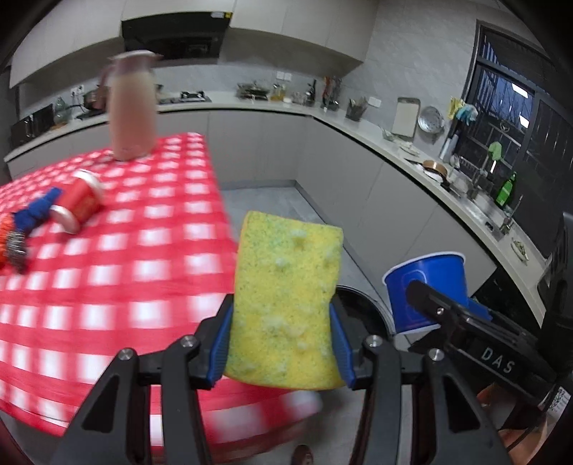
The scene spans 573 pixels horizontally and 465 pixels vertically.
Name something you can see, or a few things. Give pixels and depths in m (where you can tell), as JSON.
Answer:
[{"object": "blue cloth scrap", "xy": [36, 211]}, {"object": "tall pink jug", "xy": [131, 107], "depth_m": 0.309}, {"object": "steel scourer", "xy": [16, 250]}, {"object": "yellow sponge", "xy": [287, 297], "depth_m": 0.111}, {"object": "red checked cloth", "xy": [118, 272], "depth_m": 0.196}, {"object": "red can", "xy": [81, 200]}]

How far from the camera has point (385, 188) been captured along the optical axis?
113.8 centimetres

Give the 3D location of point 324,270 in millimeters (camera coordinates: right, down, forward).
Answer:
(25, 15, 119)

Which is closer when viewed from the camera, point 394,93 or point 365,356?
point 365,356

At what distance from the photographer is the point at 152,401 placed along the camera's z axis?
117 mm

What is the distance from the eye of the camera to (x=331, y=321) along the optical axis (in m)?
0.104

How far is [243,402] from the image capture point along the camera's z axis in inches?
5.33

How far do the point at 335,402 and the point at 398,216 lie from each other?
40.31 inches

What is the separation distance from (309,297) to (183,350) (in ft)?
0.225

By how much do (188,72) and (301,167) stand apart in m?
1.456

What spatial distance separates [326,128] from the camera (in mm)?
1506

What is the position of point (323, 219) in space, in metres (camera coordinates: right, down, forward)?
(0.372, -0.202, 1.804)

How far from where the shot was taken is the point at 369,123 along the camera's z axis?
1.693 m

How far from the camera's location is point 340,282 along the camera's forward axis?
4.505 feet

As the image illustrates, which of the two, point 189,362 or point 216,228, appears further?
point 216,228

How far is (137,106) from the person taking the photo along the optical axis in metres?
0.317

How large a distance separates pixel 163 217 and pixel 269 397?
257 mm

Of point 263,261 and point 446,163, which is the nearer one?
point 263,261
